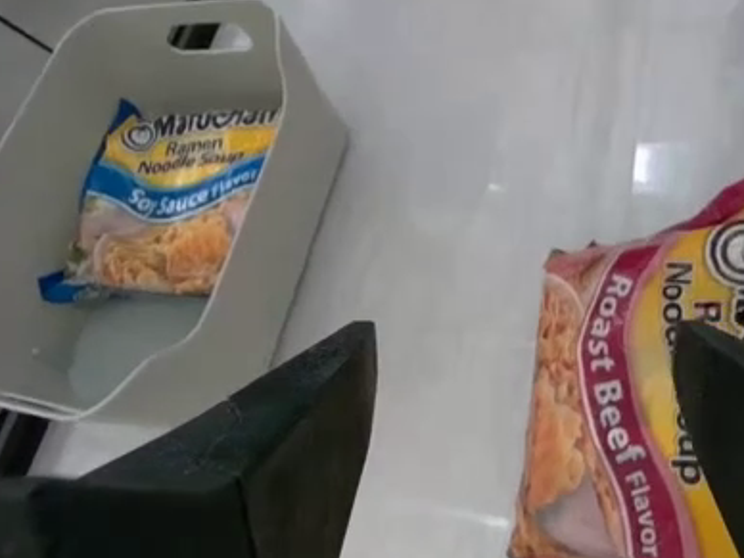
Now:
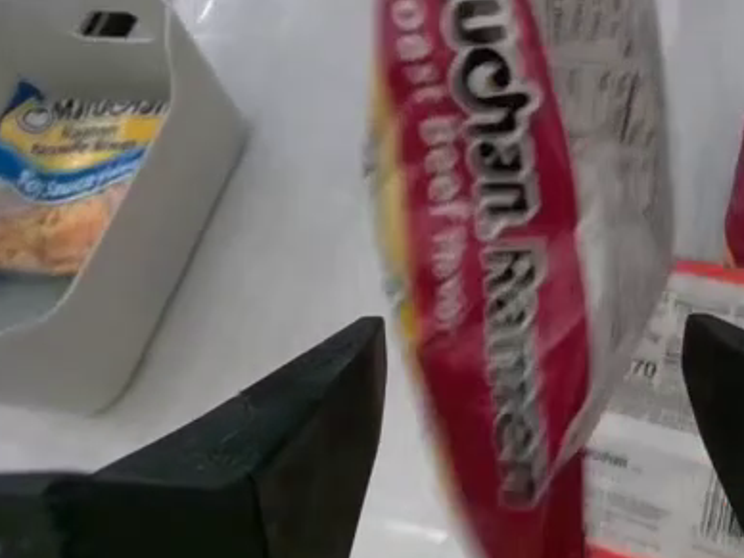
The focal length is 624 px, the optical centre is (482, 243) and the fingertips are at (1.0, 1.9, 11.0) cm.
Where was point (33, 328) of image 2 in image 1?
[179, 350]
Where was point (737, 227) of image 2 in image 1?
out of view
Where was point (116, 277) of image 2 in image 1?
[245, 293]
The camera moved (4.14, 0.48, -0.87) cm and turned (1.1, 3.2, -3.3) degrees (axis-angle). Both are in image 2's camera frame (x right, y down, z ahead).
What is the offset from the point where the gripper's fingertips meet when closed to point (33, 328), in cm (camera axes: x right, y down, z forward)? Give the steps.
In image 1: (179, 350)
Lens distortion: small
With the camera's turn undone = (179, 350) rotated by (-1.1, -3.2, 3.3) degrees = (127, 346)
Disparity in x = 127 - 33 = 94 px
Pixels from centre = 127 - 482 = -355 px
Depth = (focal length * move right - pixels from centre * move ahead) / disparity = (624 * 4.14 - (-355) * (-0.87)) / 94 = (2583.36 - 308.85) / 94 = 2274.51 / 94 = 24.2 cm
Right of the camera ~ -17.7 cm
Down from the camera ~ 3.3 cm
From the fingertips = (right, down, depth) - fingertips = (-17.7, 3.3, 24.2) - (1.0, 1.9, 11.0) = (-18.7, 1.4, 13.2) cm
Between the fingers? no
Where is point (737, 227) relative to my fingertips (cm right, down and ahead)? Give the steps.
In image 1: out of view, so can't triangulate
Depth ~ 24.1 cm
Right of the camera = (x - centre x) * depth / focal length = (737 - 482) * 24.1 / 624 = 9.8 cm
Down from the camera = (y - centre y) * depth / focal length = (227 - 243) * 24.1 / 624 = -0.6 cm
From the fingertips = (right, down, depth) - fingertips = (9.8, -0.6, 24.1) - (1.0, 1.9, 11.0) = (8.8, -2.5, 13.1) cm
Between the fingers? no
